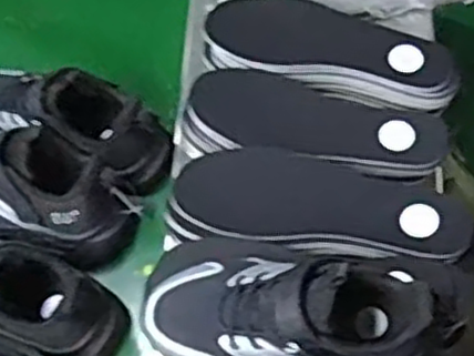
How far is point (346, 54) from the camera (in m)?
0.701
